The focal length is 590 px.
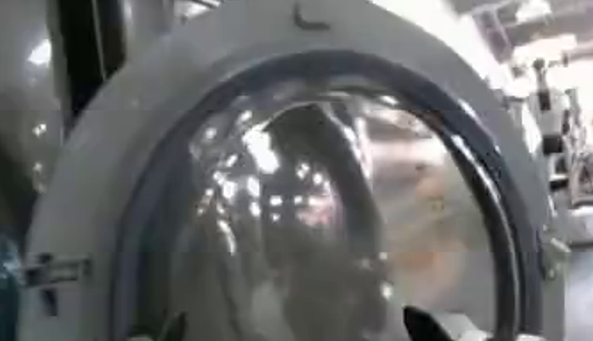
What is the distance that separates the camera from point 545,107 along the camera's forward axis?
5459 millimetres

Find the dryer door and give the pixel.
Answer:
(292,34)

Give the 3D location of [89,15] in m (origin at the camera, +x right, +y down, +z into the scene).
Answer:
(-0.219, -0.164, 0.617)

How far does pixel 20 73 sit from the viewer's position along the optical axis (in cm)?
46.1

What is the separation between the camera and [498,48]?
6.995m

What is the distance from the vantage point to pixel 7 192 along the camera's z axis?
431 millimetres

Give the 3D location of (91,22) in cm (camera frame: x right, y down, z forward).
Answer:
(-21.7, -15.6, 61.5)

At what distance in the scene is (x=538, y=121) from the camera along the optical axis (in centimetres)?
549.3

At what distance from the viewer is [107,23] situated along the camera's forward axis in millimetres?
606

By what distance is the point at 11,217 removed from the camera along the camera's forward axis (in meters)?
0.430

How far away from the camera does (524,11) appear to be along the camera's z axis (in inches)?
265.19
